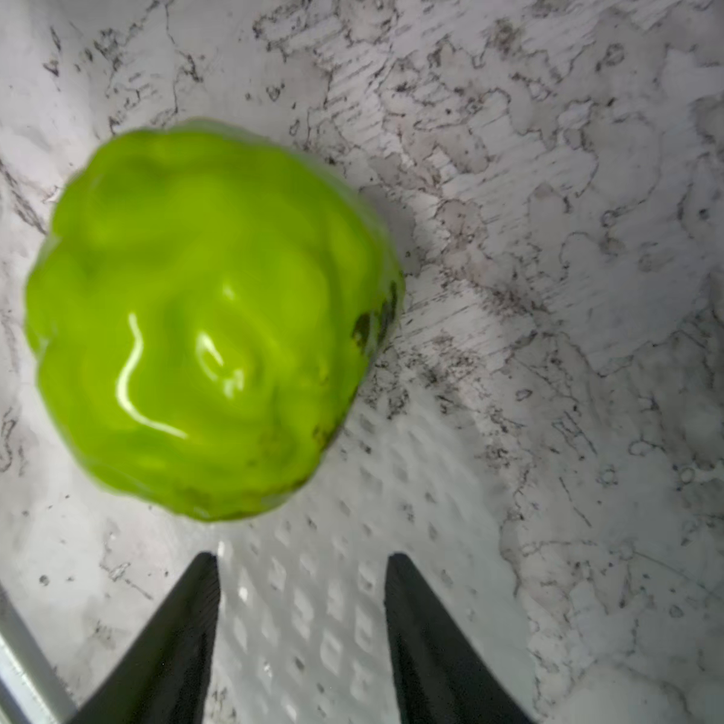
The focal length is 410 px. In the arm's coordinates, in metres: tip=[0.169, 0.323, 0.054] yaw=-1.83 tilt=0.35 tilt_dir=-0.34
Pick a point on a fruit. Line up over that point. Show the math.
Fruit: at (203, 312)
Going straight down, the gripper lands at: (303, 496)
Error right in the image ≈ -0.018 m
Error up in the image ≈ 0.059 m
Image right, in the arm's axes = (cos(yaw), sin(yaw)) = (cos(-1.83), sin(-1.83)) = (-0.256, -0.967)
Image up, in the arm's axes = (-sin(yaw), cos(yaw)) = (0.967, -0.256)
Move = error right × image right + error up × image up = -0.018 × (-0.256, -0.967) + 0.059 × (0.967, -0.256) = (0.062, 0.002) m
Goal = tip + move = (0.169, 0.323) + (0.062, 0.002) = (0.231, 0.325) m
Length of the move = √(0.062² + 0.002²) = 0.062 m
Lined up already (within 0.02 m)? 0.062 ≥ 0.02, so no
